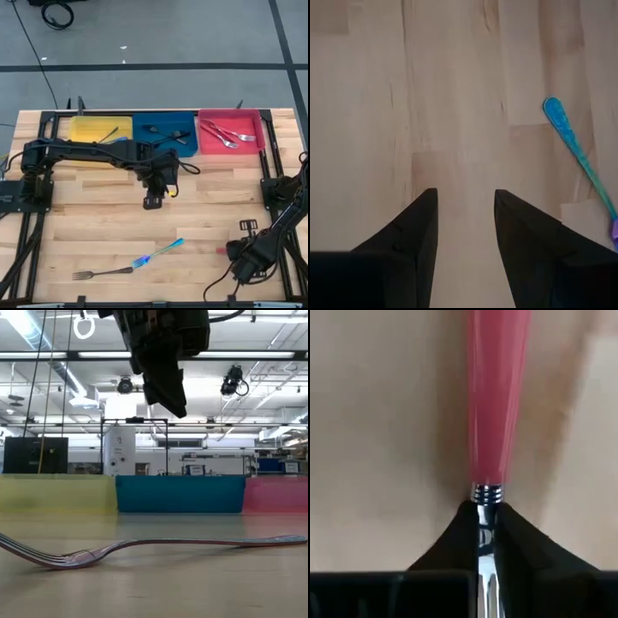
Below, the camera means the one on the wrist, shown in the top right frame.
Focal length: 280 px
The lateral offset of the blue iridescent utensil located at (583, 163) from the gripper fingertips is five inches right.
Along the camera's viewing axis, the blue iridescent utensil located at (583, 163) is eleven inches out.
